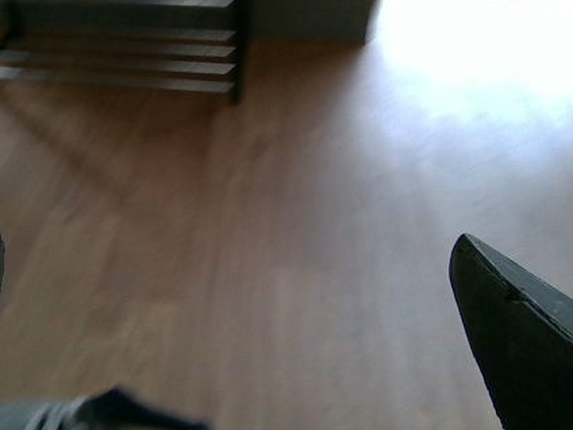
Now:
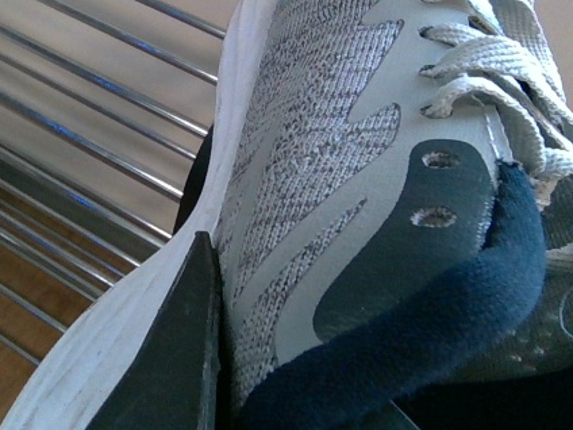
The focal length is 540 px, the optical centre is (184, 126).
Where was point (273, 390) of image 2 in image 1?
on the gripper
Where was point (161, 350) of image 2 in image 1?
on the gripper
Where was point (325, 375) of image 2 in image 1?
on the gripper
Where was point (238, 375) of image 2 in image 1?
on the gripper
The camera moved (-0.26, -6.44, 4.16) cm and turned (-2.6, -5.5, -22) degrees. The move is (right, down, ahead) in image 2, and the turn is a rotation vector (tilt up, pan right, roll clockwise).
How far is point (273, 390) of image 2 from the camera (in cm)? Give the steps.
Same point in image 1: it moves with the camera, so can't triangulate
Depth ≈ 6.5 cm
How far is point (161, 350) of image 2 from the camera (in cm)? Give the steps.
Same point in image 1: it moves with the camera, so can't triangulate
Depth ≈ 6.8 cm
